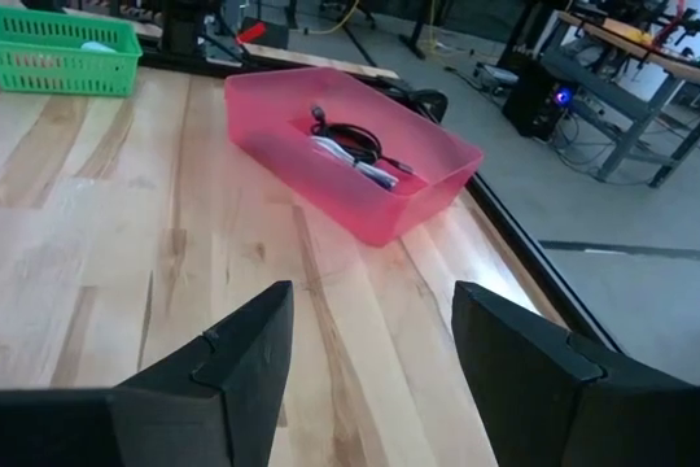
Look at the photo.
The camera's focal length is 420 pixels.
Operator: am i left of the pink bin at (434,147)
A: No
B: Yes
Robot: B
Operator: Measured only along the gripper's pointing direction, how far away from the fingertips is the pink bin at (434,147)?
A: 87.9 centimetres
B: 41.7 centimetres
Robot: B
